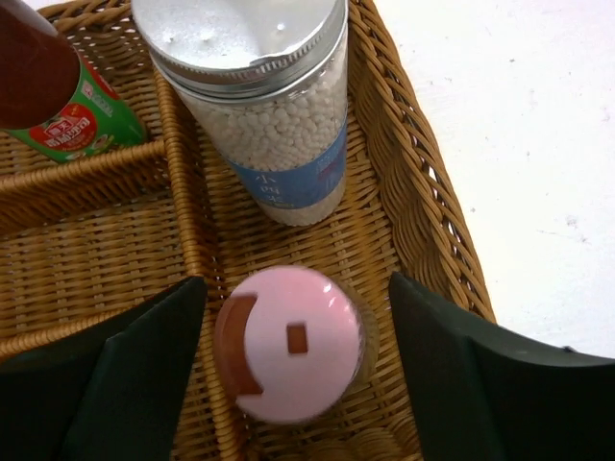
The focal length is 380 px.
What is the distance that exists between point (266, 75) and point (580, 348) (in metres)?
0.235

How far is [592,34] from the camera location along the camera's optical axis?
0.269m

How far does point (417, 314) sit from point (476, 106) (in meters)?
0.204

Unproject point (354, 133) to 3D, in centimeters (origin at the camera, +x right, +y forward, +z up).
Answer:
(2.9, 24.7, 6.6)

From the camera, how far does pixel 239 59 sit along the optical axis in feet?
0.308

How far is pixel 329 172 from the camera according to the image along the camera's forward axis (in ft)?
0.560

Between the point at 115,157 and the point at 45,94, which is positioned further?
the point at 115,157

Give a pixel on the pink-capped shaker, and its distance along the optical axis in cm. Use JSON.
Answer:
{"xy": [294, 343], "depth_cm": 11.7}

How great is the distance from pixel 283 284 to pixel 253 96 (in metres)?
0.058

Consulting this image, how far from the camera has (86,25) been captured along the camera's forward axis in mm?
222

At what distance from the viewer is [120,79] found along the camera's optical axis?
0.862 ft

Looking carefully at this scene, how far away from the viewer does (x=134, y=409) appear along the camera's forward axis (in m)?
0.089

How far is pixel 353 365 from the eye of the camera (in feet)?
0.377

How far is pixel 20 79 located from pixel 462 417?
19.5 centimetres

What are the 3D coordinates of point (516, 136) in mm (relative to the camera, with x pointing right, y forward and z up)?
(139, 252, 65)

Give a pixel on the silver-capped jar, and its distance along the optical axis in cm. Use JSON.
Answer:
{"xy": [259, 95], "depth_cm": 10.4}

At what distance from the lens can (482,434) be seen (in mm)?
70

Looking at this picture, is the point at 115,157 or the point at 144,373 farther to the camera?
the point at 115,157

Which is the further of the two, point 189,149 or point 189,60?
point 189,149
